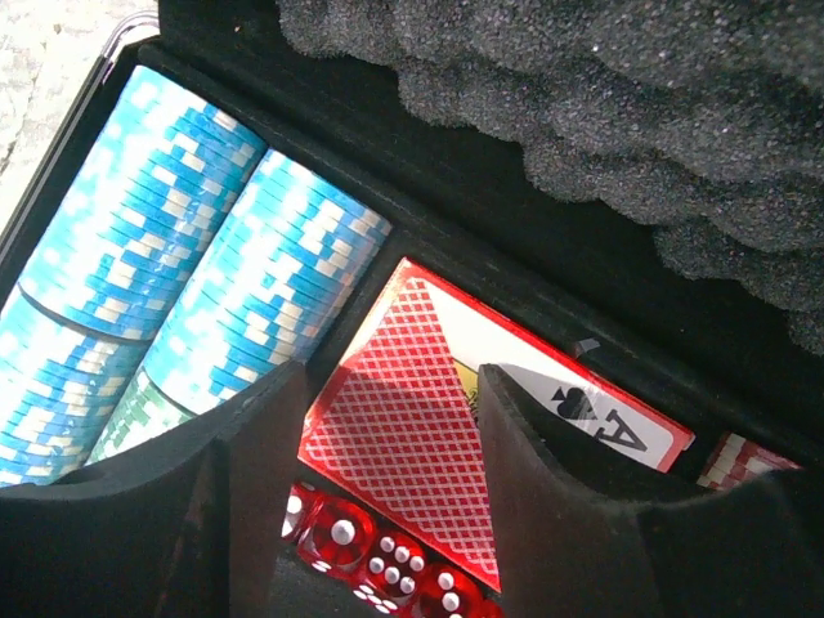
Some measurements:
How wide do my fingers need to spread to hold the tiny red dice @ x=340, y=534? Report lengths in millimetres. 19 mm
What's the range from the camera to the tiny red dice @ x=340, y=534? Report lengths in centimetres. 15.6 cm
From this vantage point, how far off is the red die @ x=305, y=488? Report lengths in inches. 6.4 in
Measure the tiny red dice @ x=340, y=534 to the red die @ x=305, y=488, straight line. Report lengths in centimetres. 1.6 cm
